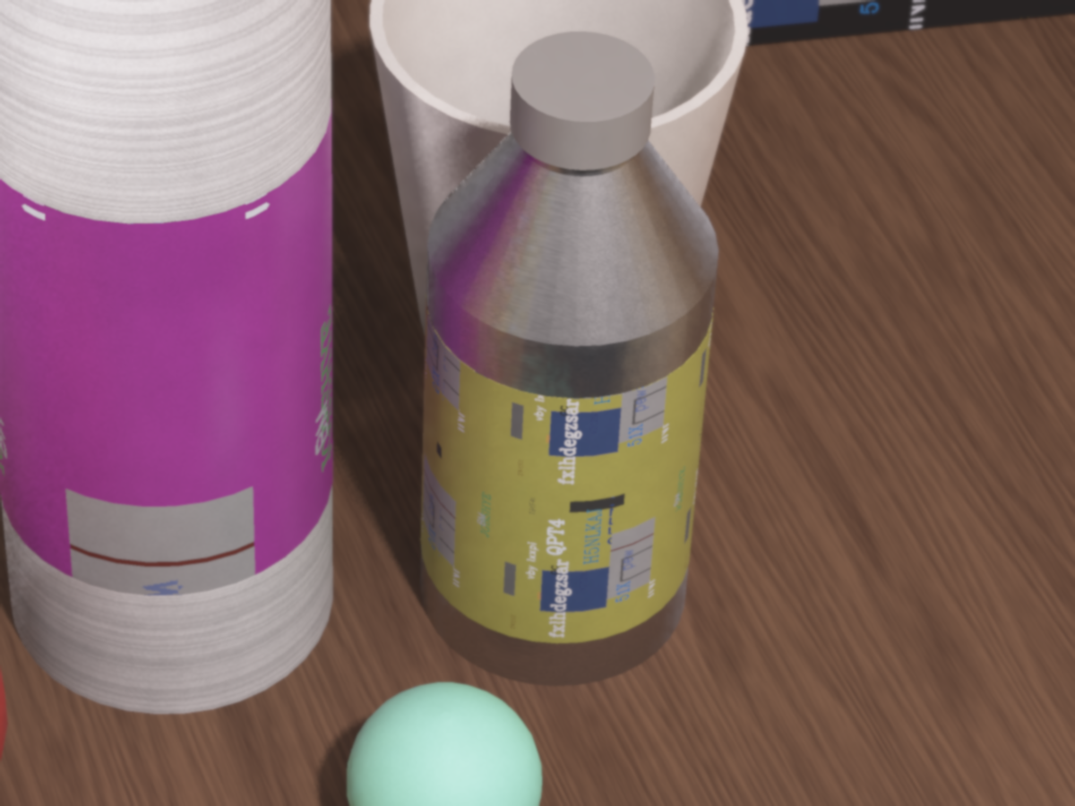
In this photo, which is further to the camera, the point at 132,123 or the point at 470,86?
the point at 470,86

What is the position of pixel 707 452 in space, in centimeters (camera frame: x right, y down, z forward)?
(4.2, 1.2, 89.4)

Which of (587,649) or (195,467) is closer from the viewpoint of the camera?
(195,467)

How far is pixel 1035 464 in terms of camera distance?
895 mm

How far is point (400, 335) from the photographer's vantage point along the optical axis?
92.0 centimetres

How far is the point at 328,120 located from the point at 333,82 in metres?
0.248

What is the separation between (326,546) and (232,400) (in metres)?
0.077

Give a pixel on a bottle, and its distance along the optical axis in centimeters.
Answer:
[565, 379], 76.8 centimeters

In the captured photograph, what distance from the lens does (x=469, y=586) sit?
0.823 metres

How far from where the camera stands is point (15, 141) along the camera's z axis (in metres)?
0.718

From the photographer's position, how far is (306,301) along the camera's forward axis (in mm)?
763

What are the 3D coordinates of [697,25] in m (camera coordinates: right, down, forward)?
(0.039, -0.093, 0.886)

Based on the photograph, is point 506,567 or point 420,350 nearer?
point 506,567

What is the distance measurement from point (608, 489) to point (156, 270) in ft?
0.398

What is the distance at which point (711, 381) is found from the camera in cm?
91.2

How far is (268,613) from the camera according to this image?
81.5 cm

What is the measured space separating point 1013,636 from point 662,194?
159mm

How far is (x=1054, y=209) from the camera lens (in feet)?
3.167
